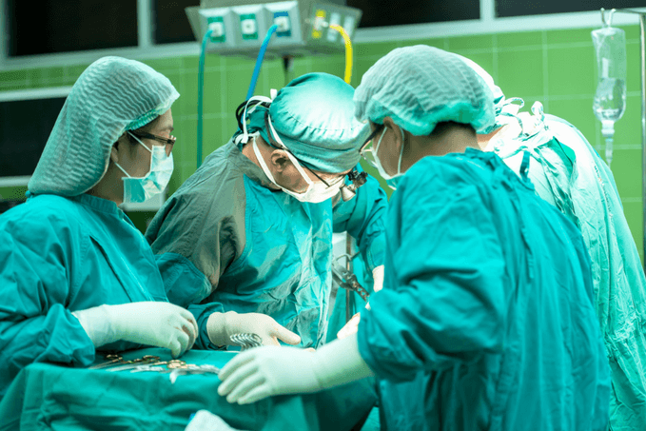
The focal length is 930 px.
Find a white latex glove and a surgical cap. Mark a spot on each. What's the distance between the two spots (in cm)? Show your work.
White latex glove: at (290, 371), depth: about 159.6 cm
Surgical cap: at (99, 122), depth: about 190.5 cm
Offset across the image: about 61.3 cm
Depth offset = 190.5 - 159.6 = 30.9 cm
Distance = sqrt(offset across the image^2 + depth offset^2) = sqrt(61.3^2 + 30.9^2) = 68.6 cm
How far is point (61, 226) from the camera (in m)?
1.813
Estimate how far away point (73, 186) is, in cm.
190.1
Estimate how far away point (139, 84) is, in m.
1.964
